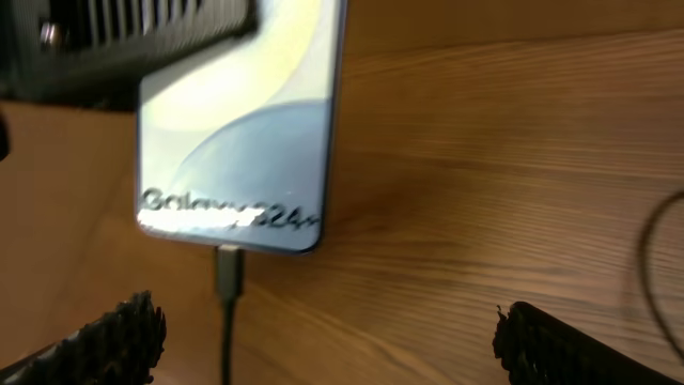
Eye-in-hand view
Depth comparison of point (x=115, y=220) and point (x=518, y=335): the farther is point (x=115, y=220).
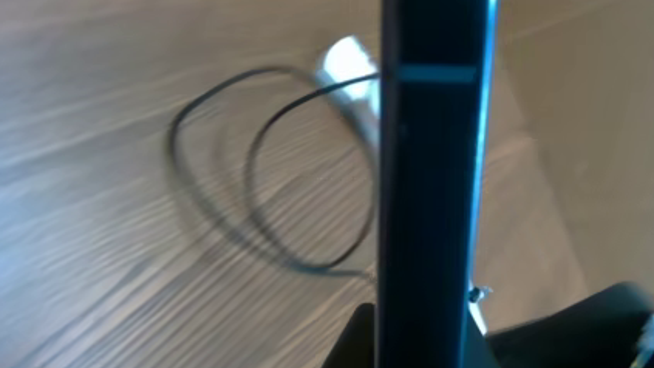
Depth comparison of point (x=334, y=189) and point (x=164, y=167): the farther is point (x=334, y=189).
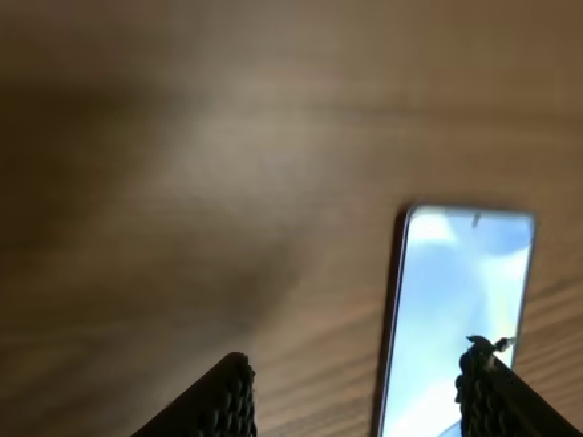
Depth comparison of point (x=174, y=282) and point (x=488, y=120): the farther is point (x=488, y=120).
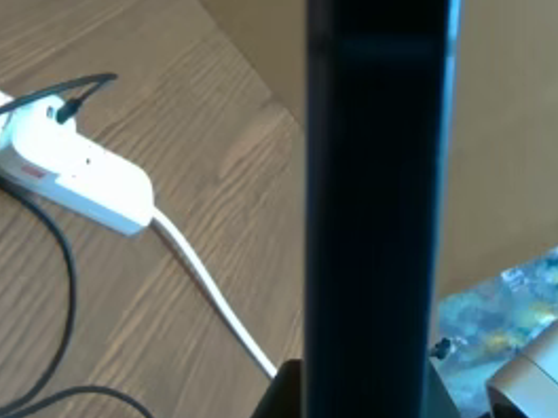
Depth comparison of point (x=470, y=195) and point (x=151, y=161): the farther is point (x=470, y=195).
